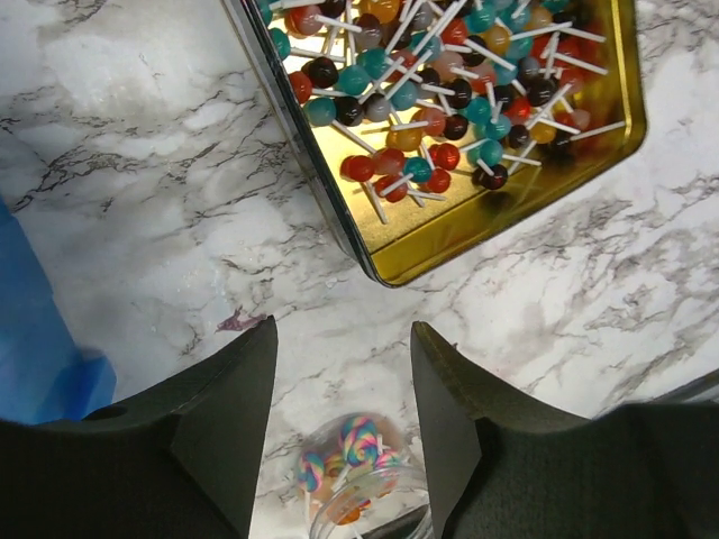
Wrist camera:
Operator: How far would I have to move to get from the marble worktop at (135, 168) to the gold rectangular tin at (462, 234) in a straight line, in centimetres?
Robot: 17 cm
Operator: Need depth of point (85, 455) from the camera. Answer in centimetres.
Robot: 5 cm
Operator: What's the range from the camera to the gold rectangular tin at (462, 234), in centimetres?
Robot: 24 cm
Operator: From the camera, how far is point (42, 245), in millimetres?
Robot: 200 mm
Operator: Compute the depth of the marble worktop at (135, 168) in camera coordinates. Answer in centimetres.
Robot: 20 cm
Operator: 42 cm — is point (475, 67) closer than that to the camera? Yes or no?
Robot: Yes
